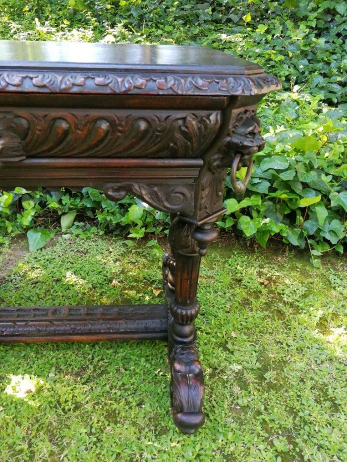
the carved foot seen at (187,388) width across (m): 0.067
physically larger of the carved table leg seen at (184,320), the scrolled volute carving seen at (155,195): carved table leg
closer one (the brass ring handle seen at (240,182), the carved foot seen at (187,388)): brass ring handle
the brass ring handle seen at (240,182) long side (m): 0.071
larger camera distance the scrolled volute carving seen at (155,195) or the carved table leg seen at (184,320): carved table leg
